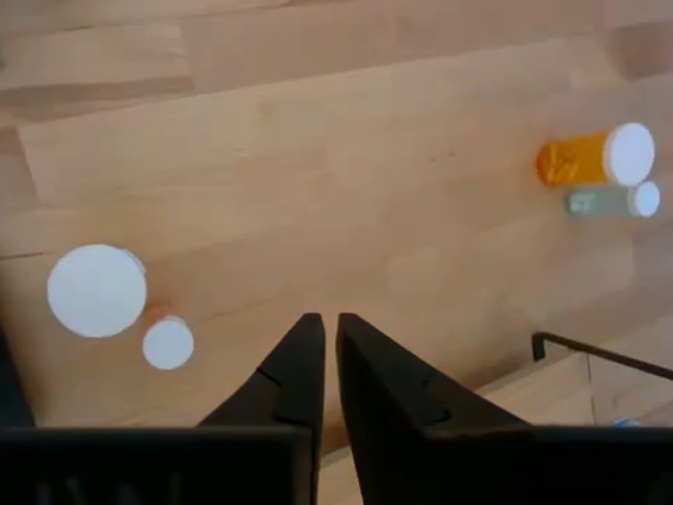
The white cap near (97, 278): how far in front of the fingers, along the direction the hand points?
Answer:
Estimated 10.5 centimeters.
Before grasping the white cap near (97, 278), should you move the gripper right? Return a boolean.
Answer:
False
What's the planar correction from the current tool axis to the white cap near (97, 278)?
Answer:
Move the gripper 10.0 centimeters to the left and 2.9 centimeters down.
